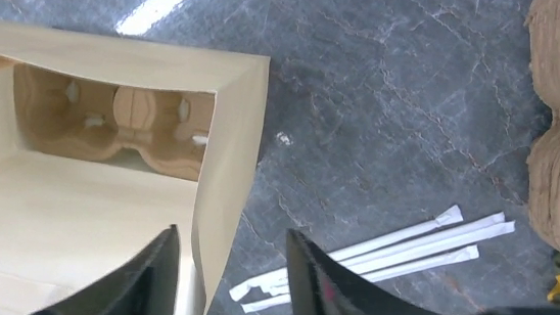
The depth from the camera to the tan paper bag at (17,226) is 24.3 cm.
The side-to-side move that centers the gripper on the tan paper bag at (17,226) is 13.2 cm left.
